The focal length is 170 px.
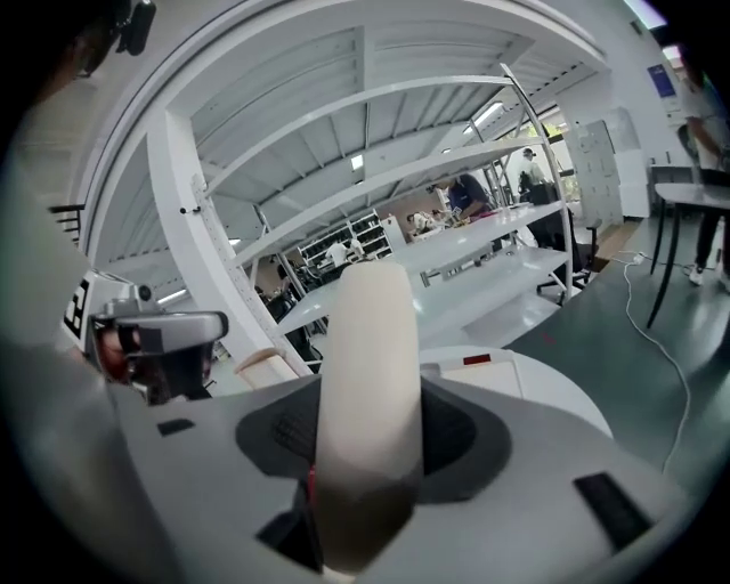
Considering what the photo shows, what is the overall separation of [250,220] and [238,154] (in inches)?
84.18

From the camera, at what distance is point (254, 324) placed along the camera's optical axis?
797 millimetres

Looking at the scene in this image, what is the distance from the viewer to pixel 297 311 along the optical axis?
97.1cm

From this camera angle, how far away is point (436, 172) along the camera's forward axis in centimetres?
90.9

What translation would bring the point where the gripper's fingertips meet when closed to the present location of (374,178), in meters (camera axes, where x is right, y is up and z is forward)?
(0.022, 0.527, 0.542)

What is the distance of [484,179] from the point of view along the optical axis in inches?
171.62

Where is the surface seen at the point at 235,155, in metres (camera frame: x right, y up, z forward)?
(-1.597, 1.594, 1.387)

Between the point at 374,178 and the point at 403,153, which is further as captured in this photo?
the point at 403,153

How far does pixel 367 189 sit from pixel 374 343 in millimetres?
733

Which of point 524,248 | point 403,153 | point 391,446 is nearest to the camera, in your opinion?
point 391,446

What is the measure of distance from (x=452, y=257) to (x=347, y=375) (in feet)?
2.689

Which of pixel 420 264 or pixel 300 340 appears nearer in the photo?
pixel 420 264

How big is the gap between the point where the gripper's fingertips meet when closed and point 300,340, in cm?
148.3

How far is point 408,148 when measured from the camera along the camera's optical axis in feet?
11.609

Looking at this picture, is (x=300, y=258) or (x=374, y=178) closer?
(x=374, y=178)

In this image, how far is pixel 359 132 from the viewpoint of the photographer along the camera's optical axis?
33.43 inches

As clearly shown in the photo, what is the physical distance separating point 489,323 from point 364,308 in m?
1.621

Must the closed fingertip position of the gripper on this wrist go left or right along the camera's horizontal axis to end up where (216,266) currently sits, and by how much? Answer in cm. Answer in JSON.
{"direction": "left", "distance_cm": 75.7}

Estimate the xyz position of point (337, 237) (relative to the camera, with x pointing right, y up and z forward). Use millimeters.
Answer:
(-1099, 1714, 5351)

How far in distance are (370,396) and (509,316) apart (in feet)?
5.540

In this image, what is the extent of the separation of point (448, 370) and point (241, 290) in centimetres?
95.9

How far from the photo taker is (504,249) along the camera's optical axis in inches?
51.74

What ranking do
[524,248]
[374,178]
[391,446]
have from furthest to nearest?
[524,248] → [374,178] → [391,446]

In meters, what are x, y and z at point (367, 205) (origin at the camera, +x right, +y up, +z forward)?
(-0.023, 0.614, 1.164)

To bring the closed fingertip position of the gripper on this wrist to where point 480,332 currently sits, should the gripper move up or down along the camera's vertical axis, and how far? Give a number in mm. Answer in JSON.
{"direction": "down", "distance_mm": 298}

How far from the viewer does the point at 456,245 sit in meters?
0.756

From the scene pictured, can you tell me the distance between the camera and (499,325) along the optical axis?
4.048 ft
